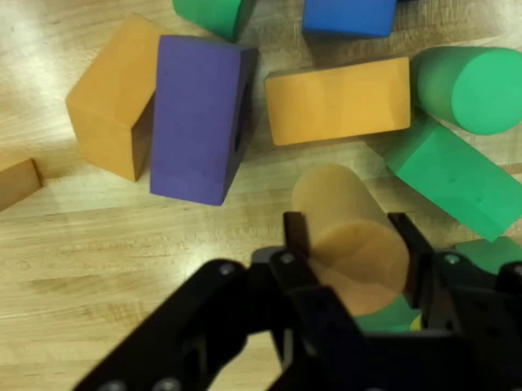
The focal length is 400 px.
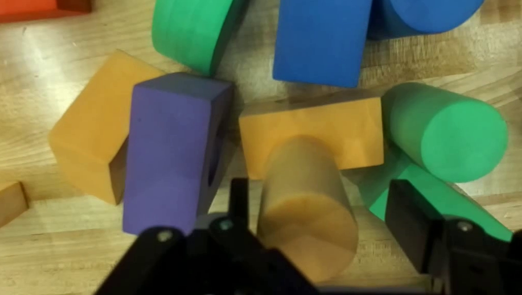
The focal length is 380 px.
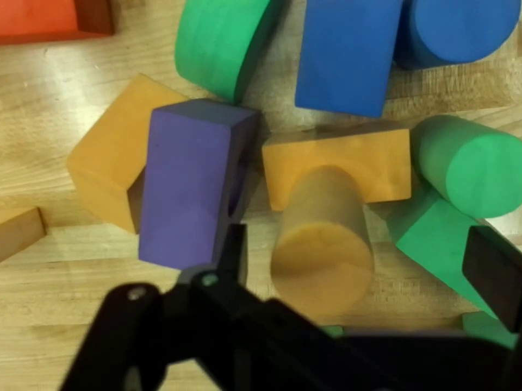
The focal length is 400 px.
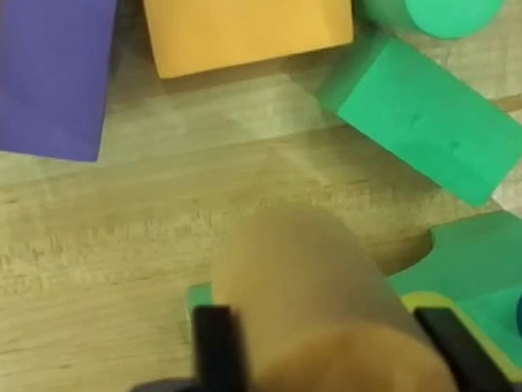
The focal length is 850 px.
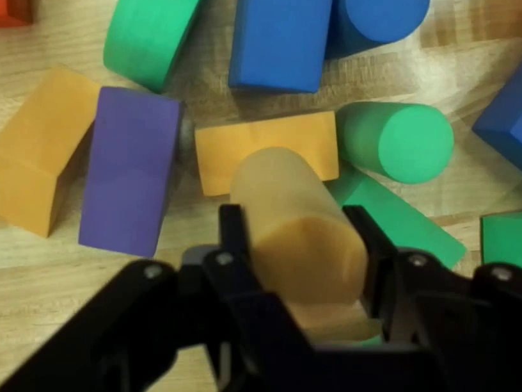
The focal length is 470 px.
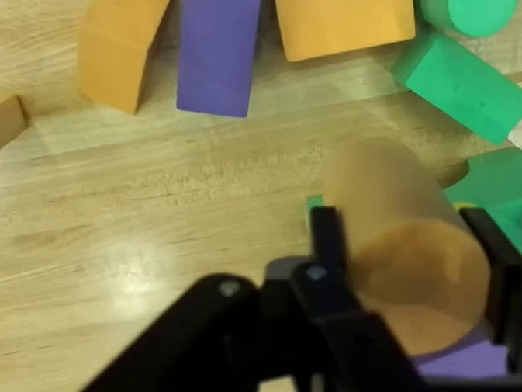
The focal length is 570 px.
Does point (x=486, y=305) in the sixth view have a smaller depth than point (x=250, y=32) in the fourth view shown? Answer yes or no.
yes

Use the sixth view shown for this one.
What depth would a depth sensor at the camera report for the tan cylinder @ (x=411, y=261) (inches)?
about 5.2 inches

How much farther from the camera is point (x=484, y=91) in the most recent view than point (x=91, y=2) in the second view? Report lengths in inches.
3.7 inches

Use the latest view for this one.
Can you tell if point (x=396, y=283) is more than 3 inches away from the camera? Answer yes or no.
yes

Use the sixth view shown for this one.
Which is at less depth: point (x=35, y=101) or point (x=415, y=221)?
point (x=415, y=221)

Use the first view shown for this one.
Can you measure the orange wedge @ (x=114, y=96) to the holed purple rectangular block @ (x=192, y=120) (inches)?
about 2.4 inches

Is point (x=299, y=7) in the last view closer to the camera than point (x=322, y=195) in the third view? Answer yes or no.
no

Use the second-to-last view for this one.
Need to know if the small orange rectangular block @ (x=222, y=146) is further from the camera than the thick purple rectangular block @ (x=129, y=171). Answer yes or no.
yes

